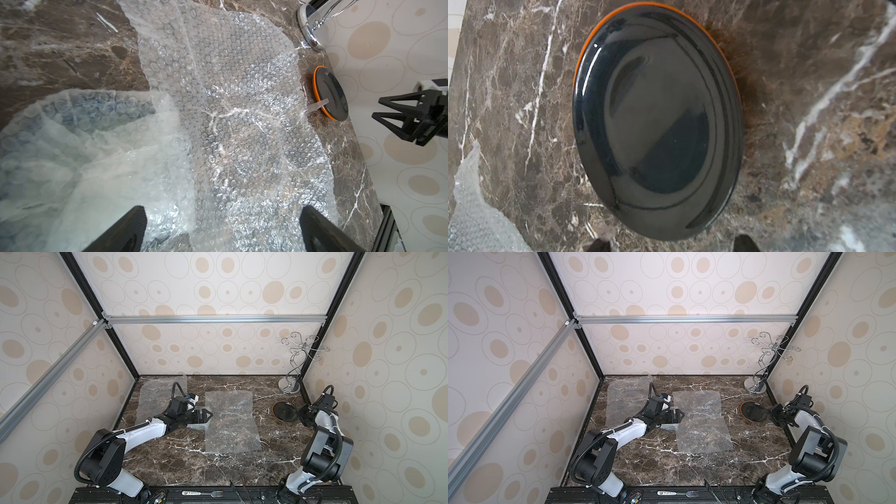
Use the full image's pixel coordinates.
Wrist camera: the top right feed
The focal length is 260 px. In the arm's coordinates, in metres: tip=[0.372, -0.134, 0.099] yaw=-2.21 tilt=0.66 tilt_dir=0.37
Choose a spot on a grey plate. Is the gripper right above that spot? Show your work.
Grey plate: at (658, 128)
Spot straight below the gripper: (733, 185)
Offset right in the picture: about -0.061 m
Offset up in the picture: about 0.020 m
Picture right, in the arm's axes = (cos(yaw), sin(yaw)) = (cos(-2.21), sin(-2.21)) = (-0.597, -0.803)
Picture up, in the arm's axes = (-sin(yaw), cos(yaw)) = (0.803, -0.597)
Move = offset right * picture right + offset up * picture up = -0.061 * (-0.597, -0.803) + 0.020 * (0.803, -0.597) = (0.052, 0.037) m
Goal = tip + move = (0.372, -0.134) + (0.052, 0.037) = (0.424, -0.097) m
Distance to move = sqrt(0.052^2 + 0.037^2) = 0.064 m
Lined up (within 0.02 m)? 0.064 >= 0.02, so no
